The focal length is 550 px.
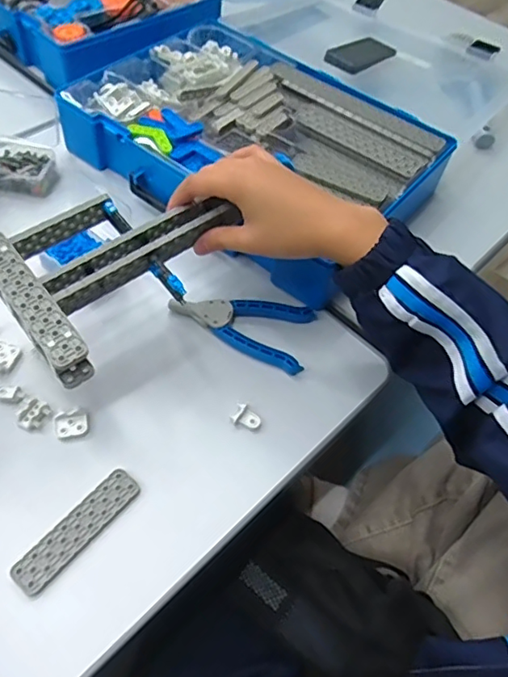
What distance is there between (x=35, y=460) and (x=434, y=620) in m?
0.350

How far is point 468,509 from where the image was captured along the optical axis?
52.2 cm

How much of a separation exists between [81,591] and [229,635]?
7.10 inches

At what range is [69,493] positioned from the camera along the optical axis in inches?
16.04

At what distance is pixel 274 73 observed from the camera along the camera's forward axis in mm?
659

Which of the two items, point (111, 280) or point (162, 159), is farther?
point (162, 159)

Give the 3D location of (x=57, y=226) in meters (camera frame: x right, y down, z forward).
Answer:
(-0.155, -0.088, 0.437)

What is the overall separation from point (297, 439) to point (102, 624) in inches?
7.61

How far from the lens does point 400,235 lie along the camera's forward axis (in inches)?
15.31

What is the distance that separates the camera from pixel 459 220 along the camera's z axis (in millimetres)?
682

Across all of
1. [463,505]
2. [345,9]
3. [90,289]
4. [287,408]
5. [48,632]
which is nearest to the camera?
[48,632]

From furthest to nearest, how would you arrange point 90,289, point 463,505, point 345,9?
point 345,9 → point 463,505 → point 90,289

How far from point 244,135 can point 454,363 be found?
351 millimetres

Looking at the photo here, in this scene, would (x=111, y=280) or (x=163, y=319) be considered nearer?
(x=111, y=280)

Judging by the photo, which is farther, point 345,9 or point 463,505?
point 345,9

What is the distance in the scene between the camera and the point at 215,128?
0.594 m

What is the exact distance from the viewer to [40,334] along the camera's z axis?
0.373m

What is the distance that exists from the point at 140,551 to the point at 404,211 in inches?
19.08

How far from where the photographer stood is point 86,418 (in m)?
0.440

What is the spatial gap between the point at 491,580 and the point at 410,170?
0.400 m

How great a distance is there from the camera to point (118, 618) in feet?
1.185

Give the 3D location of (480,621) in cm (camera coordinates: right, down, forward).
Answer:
(19.7, 24.5, 48.1)

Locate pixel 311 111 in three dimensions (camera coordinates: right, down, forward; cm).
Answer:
(6.4, -25.4, 62.0)
